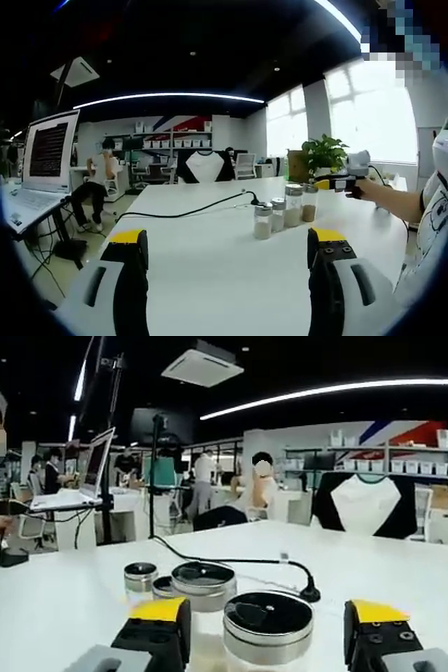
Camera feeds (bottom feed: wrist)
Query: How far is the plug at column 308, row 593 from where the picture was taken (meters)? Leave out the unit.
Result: 0.34
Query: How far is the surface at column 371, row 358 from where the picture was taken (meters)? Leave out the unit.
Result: 2.30
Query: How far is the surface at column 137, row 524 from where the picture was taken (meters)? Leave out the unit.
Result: 2.07
